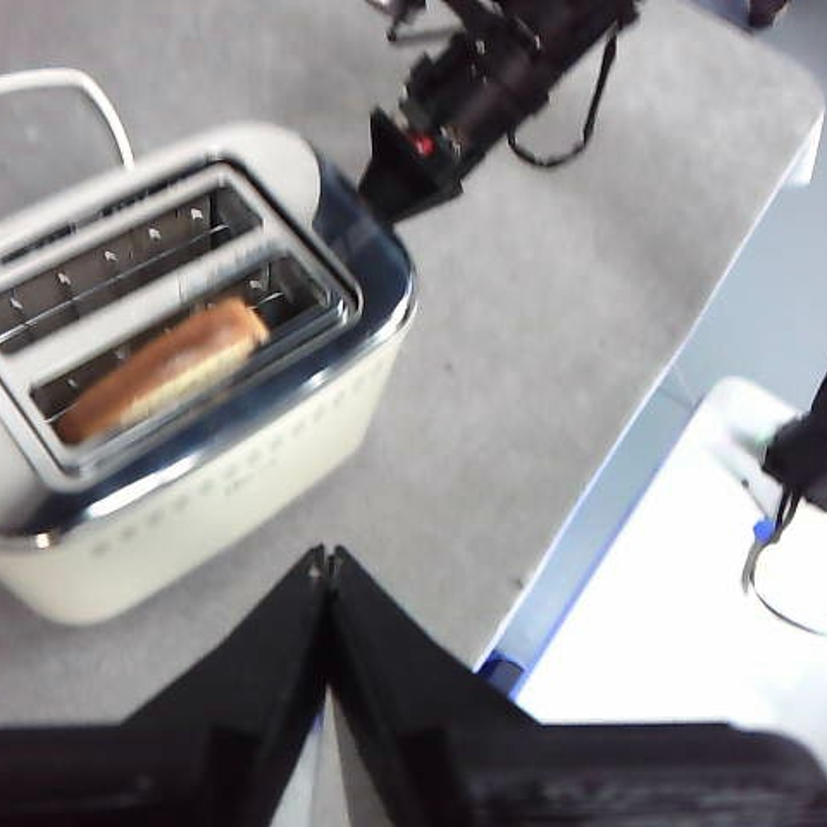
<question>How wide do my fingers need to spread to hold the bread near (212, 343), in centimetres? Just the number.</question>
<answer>2.6</answer>
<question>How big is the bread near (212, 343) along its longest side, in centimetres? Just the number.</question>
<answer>9.6</answer>
